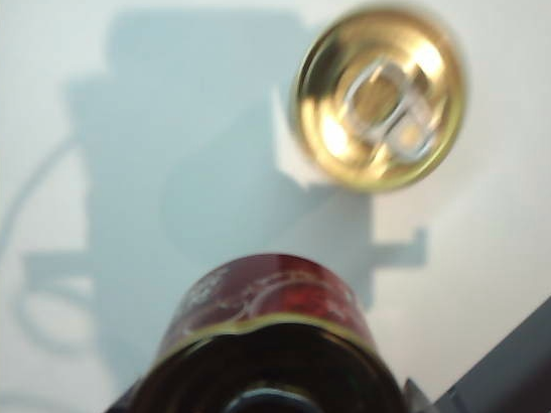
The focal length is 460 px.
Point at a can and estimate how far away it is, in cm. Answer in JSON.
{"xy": [377, 103], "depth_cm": 14.2}
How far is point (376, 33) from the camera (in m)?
0.137
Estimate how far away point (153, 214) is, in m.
0.215
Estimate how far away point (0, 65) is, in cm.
19.7
